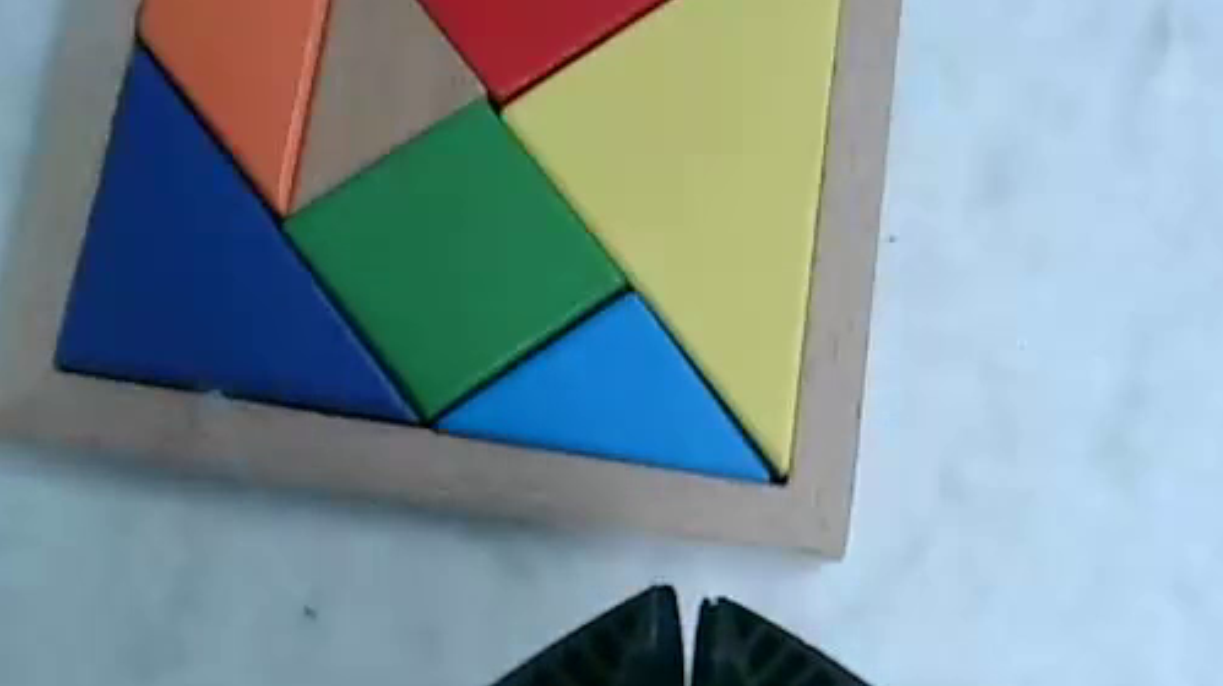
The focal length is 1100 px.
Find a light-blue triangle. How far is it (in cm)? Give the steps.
Location: (606, 390)
Edges: (603, 455), (629, 293)
Size in the image = √((629 − 603)² + (455 − 293)²) = 164 px
Real size ≈ 2.5 cm
Distance from the camera = focal length × real size ÷ size in the image = 1100 × 2.5 ÷ 164 = 16.8 cm
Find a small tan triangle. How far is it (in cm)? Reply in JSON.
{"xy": [378, 94], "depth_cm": 16.6}
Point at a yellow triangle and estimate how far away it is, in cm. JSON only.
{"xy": [694, 165], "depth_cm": 16.8}
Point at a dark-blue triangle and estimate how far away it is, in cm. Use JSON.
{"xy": [189, 285], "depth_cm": 15.8}
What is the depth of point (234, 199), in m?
0.161
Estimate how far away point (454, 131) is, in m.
0.165
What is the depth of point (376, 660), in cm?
15.7
